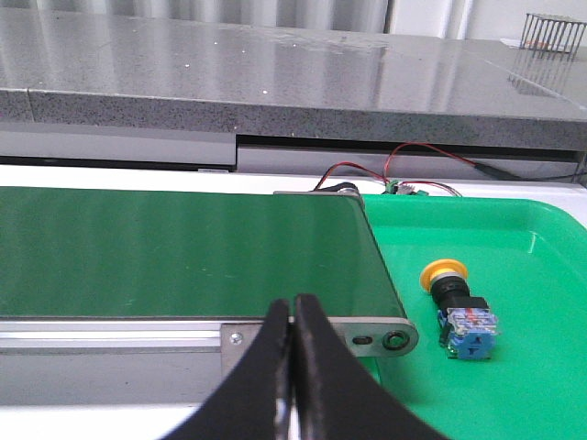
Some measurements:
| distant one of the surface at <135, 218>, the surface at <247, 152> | surface at <247, 152> |
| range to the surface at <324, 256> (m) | 0.307 |
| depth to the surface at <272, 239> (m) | 0.318 |
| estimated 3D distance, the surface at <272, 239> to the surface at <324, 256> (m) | 0.039 |
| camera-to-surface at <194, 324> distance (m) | 0.252 |
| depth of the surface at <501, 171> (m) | 0.533 |
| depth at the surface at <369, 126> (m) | 0.480 |
